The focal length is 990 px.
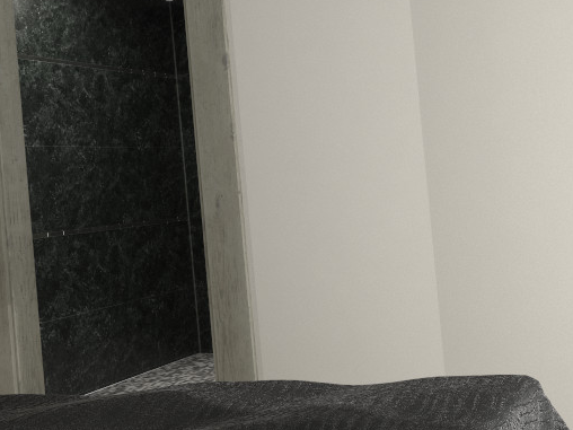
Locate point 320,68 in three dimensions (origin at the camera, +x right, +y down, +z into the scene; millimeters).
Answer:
(131, -561, 3796)

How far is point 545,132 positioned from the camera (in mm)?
3344

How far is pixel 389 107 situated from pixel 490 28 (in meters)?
0.49

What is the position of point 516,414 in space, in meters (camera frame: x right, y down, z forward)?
(0.38, 0.34, 1.65)

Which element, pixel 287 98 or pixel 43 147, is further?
pixel 43 147

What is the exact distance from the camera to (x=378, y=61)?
3692 mm

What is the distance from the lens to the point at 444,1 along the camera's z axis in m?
3.54

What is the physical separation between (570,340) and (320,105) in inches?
50.8

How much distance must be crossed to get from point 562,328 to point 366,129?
1045 millimetres

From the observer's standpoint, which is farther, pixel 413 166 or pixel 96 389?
pixel 96 389

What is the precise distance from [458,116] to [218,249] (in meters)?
1.13

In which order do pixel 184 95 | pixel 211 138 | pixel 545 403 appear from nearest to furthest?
pixel 545 403 → pixel 211 138 → pixel 184 95

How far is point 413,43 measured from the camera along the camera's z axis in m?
3.63

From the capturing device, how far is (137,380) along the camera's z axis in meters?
7.18

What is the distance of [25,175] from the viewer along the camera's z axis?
4875 millimetres

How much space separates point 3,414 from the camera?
2142mm

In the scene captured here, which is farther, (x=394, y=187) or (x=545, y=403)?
(x=394, y=187)

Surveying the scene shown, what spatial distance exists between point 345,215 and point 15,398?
171 centimetres

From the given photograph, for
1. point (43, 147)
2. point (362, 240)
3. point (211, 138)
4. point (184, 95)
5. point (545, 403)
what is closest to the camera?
point (545, 403)

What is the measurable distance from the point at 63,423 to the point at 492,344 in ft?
6.43

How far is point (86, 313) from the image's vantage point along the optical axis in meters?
6.94

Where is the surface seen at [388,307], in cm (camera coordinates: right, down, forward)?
(38, 35, 373)

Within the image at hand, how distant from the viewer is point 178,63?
317 inches
